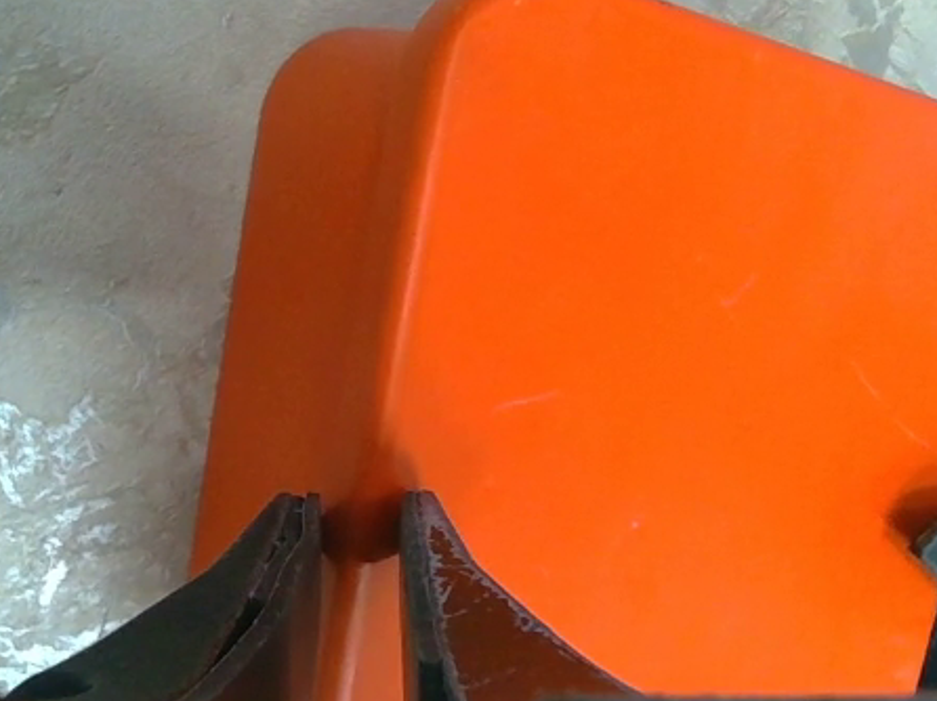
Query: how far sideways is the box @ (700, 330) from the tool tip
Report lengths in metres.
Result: Right: 0.065 metres
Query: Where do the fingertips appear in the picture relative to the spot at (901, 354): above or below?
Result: Below
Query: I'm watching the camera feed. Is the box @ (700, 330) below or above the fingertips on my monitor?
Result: Above
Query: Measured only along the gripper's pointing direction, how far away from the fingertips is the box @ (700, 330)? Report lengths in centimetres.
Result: Approx. 4.1 centimetres
